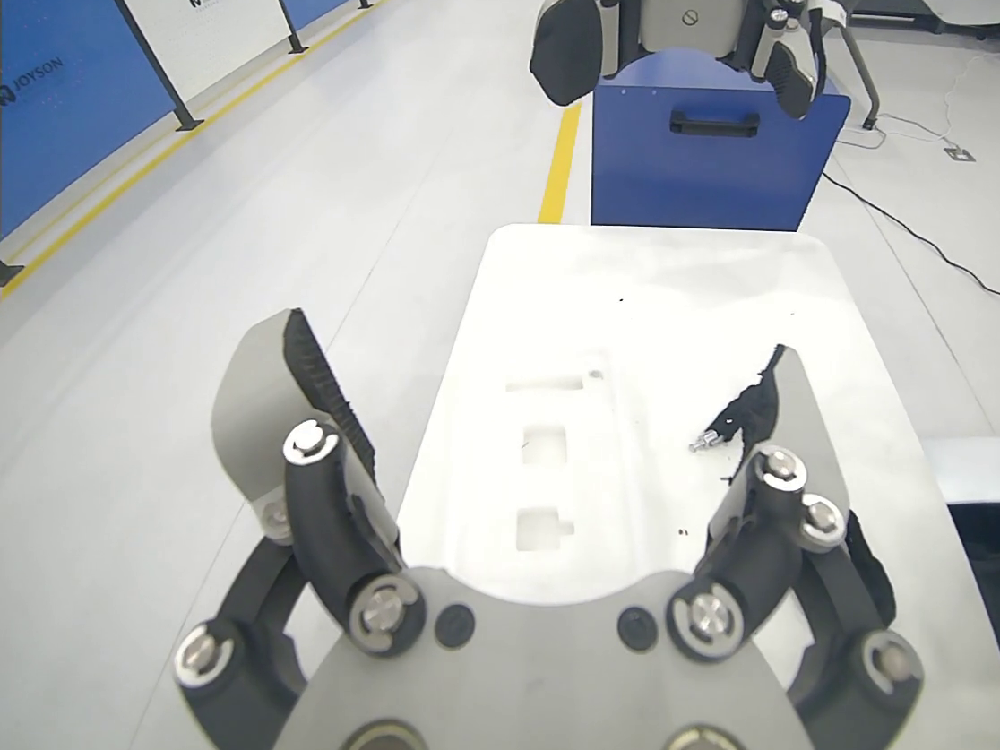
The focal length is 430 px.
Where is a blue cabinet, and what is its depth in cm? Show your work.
Pixel: (708, 186)
Opposite edges: (592, 136), (834, 144)
Size in the image = √((834 − 592)² + (144 − 136)²) = 242 px
True size ≈ 40.6 cm
Distance from the camera = focal length × true size / size in the image = 430 × 40.6 / 242 = 72.1 cm
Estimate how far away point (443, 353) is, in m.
1.382
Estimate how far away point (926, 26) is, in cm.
319.3
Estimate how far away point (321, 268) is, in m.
1.684
